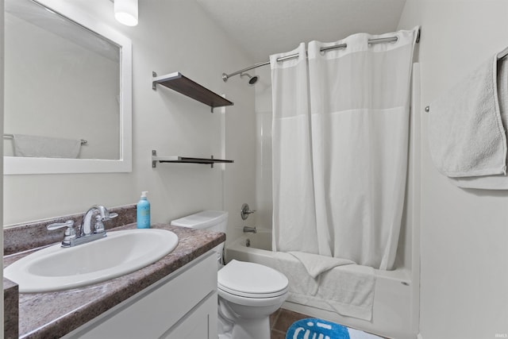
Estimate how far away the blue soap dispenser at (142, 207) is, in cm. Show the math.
Opposite edges: (143, 191), (143, 228)
Actual span ≈ 18.1 cm
Apparent span = 228 − 191 = 37 px
Focal length ≈ 210 px
Distance = focal length × actual span ÷ apparent span = 210 × 18.1 ÷ 37 = 102.7 cm
